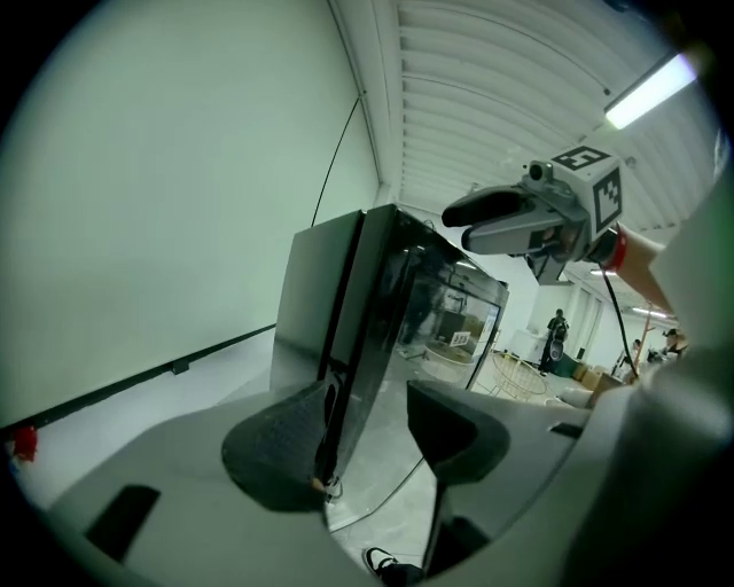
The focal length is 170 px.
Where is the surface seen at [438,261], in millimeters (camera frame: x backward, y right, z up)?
(-152, 68, 32)

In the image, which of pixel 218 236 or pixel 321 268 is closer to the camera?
pixel 321 268

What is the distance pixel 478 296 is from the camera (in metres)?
0.226

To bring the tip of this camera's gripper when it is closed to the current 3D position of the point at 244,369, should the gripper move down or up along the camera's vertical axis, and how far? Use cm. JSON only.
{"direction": "down", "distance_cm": 31.8}

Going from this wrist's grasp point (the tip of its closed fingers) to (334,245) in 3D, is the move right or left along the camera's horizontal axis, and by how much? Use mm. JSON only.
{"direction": "left", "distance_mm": 41}

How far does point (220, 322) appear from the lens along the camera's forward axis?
66.4 cm

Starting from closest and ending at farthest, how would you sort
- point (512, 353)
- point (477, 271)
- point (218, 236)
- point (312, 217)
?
point (477, 271) → point (218, 236) → point (312, 217) → point (512, 353)

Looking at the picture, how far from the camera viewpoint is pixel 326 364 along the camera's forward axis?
140 millimetres

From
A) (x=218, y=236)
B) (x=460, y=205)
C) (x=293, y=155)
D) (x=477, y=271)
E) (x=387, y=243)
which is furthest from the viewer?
(x=293, y=155)

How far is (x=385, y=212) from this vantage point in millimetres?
119

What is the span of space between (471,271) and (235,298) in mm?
926

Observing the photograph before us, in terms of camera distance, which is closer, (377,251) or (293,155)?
(377,251)

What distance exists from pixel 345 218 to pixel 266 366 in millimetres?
957

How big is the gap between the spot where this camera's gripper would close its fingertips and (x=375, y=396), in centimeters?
5.7

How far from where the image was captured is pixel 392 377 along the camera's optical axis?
0.158m

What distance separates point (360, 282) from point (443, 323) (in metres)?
0.113

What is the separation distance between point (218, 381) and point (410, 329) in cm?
89.0

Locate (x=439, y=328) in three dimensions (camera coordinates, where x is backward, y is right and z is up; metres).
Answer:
(-0.183, 0.084, -0.036)

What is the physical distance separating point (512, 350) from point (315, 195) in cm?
512.4

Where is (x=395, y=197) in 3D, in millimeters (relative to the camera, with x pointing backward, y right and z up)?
(-3307, 630, 2057)

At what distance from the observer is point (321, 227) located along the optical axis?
229 millimetres

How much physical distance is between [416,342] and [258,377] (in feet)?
2.950

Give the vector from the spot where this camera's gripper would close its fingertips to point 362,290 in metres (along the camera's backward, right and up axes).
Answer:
(-0.020, -0.009, 0.058)

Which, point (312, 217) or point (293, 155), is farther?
point (312, 217)

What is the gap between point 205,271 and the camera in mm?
534

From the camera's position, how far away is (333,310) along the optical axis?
0.162 metres

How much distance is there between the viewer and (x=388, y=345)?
0.472ft
